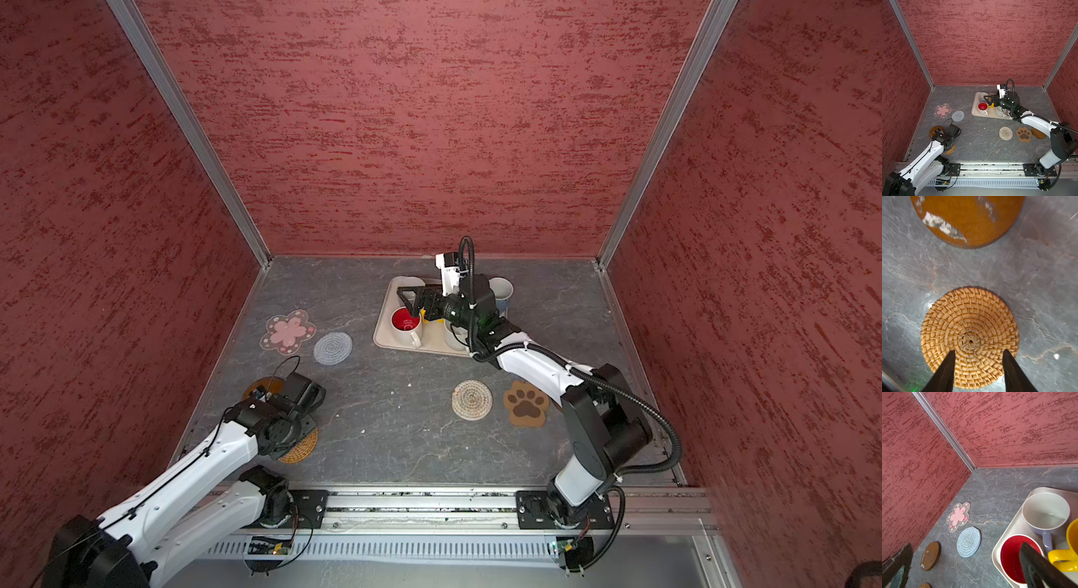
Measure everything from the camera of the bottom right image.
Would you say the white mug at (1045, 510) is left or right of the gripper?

Right

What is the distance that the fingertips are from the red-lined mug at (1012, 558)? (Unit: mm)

220 mm

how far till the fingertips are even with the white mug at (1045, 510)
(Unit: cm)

17.1 cm

